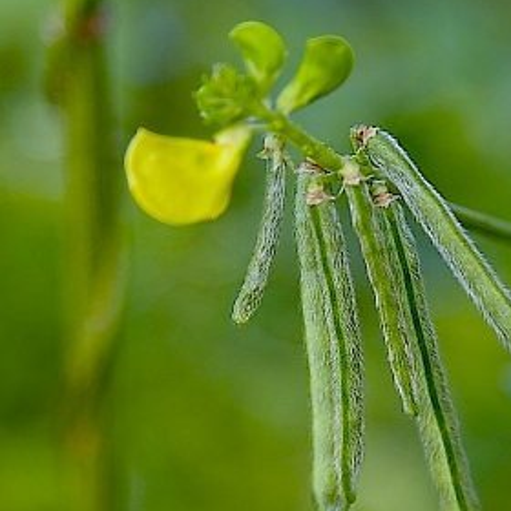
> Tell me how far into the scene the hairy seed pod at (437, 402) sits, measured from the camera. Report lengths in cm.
27.6 centimeters
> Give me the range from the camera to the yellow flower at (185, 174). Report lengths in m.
0.300 meters
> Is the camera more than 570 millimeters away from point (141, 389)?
no
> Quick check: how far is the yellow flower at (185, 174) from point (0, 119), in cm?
7.0 centimeters
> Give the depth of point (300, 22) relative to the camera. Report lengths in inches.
14.3 inches
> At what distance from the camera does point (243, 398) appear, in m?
0.373 meters
